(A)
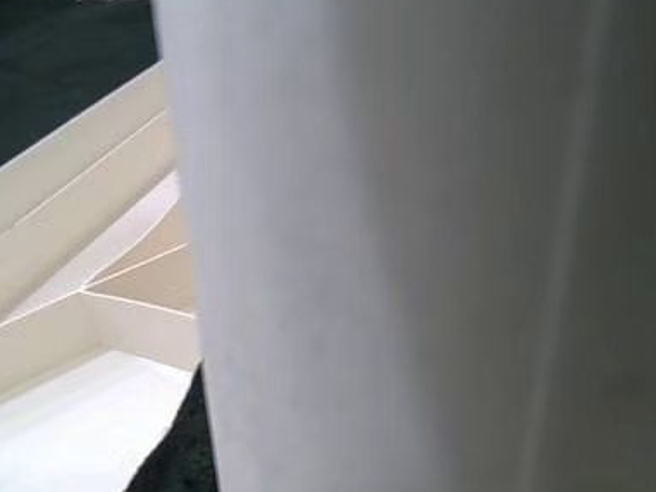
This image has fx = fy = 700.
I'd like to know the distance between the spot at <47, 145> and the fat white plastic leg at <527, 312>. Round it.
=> 0.37 m.
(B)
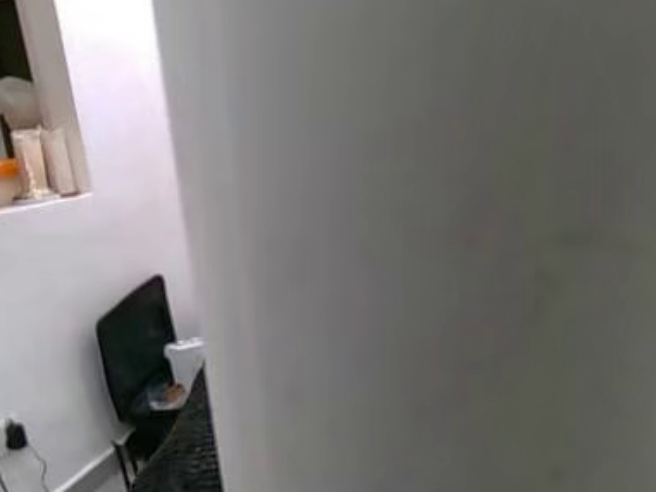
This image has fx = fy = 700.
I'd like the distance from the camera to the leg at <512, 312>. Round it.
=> 0.05 m.
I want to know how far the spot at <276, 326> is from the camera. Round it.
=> 0.06 m.
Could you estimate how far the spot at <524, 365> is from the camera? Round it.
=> 0.05 m.
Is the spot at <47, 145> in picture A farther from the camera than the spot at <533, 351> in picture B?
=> Yes.
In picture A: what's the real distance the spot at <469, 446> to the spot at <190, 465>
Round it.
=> 0.03 m.
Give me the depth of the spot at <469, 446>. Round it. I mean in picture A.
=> 0.06 m.
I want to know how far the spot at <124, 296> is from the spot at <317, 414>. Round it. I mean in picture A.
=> 0.27 m.
